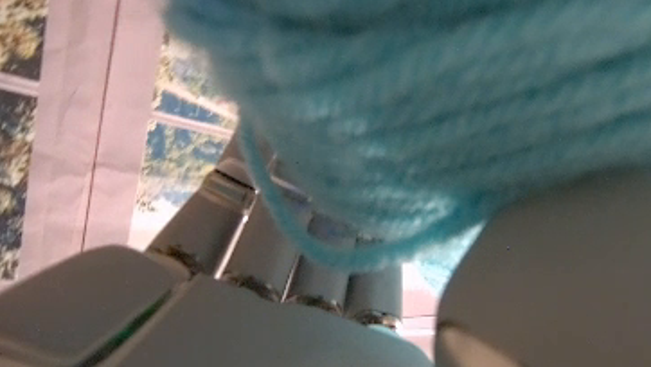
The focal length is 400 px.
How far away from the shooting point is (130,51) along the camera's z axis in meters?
0.462

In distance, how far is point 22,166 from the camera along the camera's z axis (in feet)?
1.482

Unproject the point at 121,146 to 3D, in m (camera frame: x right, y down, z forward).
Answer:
(-0.230, -0.037, 0.484)

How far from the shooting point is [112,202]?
495 millimetres

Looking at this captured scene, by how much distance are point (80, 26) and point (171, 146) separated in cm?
14.0

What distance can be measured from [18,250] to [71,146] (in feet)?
0.397

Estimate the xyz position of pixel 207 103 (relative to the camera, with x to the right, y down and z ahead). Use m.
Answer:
(-0.140, -0.089, 0.509)

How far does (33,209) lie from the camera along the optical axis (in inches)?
18.31

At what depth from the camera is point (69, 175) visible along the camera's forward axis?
1.545 ft

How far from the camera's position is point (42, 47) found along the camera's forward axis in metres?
0.432

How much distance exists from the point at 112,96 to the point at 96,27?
64 millimetres

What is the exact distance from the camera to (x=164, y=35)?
0.470 metres

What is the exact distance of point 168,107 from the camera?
493 millimetres

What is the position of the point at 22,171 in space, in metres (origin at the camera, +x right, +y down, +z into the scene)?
(-0.314, -0.009, 0.453)

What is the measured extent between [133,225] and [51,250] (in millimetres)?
85

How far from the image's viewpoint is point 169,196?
0.521m
